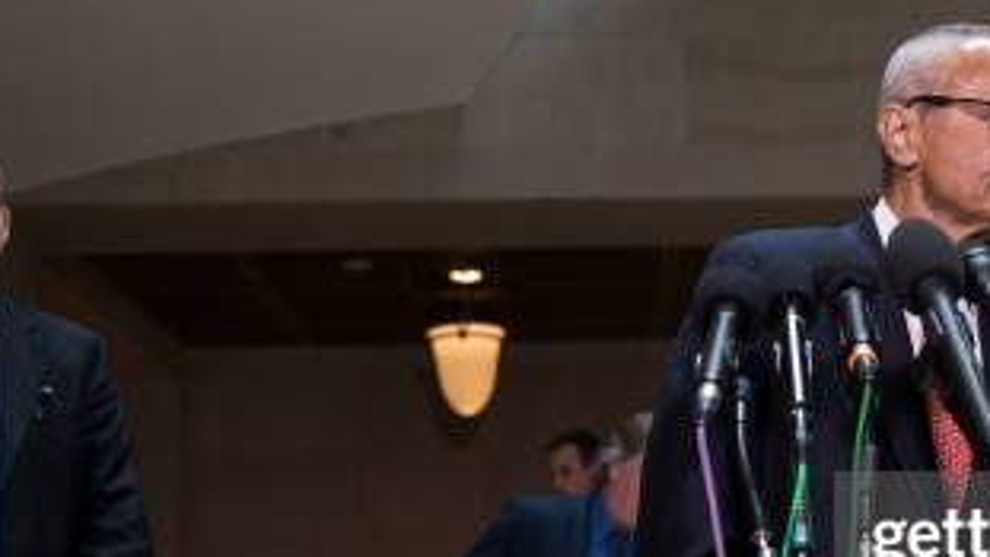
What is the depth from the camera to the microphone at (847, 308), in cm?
125.3
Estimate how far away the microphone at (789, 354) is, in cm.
125.2
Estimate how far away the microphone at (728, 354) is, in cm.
123.4
